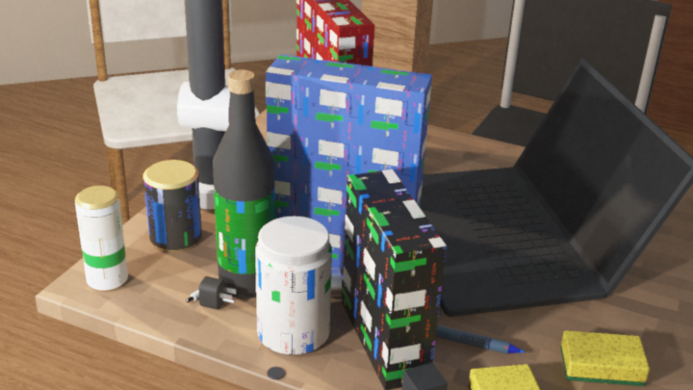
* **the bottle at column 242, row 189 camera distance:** 42.4 inches
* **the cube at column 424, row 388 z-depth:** 38.8 inches
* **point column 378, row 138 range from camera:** 43.6 inches
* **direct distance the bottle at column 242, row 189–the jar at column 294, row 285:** 5.6 inches
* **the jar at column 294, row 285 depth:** 40.0 inches
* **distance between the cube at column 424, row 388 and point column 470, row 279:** 9.8 inches
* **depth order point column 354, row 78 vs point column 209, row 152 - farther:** point column 209, row 152
